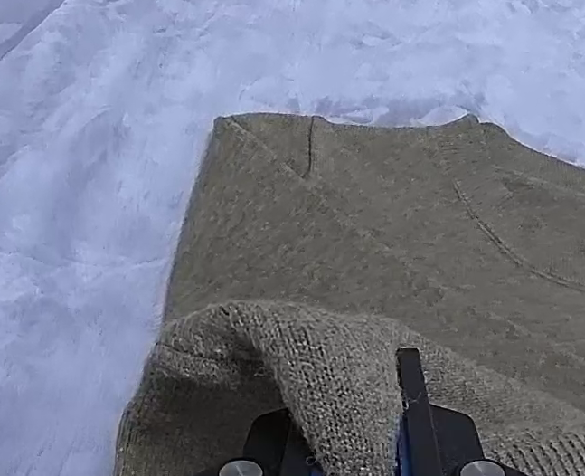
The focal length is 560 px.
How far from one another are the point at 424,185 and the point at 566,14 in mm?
259

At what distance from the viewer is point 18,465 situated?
19.0 cm

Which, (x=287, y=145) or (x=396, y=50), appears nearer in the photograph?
(x=287, y=145)

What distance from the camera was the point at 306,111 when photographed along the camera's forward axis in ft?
0.993

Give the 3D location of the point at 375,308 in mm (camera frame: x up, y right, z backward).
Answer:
(-32, 37, -251)

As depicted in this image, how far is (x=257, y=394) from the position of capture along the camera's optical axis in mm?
116

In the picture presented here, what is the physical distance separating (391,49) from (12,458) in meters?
0.310

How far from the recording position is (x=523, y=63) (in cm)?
36.1

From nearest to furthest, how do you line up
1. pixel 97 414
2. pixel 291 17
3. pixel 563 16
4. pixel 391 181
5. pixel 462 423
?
pixel 462 423 → pixel 97 414 → pixel 391 181 → pixel 291 17 → pixel 563 16

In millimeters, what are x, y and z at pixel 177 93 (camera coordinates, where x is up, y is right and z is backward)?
(77, -63, -290)

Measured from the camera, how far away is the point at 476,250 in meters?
0.280

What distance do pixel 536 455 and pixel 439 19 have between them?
326 millimetres

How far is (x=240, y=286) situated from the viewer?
242 mm

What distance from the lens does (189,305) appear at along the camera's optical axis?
231 millimetres

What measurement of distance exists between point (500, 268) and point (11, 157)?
255 mm

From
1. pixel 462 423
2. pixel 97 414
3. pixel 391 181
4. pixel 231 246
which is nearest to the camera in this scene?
pixel 462 423

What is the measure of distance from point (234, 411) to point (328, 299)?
0.135 m

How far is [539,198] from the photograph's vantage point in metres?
0.303

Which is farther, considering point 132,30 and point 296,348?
point 132,30

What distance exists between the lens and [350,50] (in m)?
0.332

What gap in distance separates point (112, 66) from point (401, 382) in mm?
244

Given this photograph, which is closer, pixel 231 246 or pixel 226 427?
pixel 226 427

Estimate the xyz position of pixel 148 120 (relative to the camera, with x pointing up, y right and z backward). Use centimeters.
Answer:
(5.9, -7.5, -27.7)
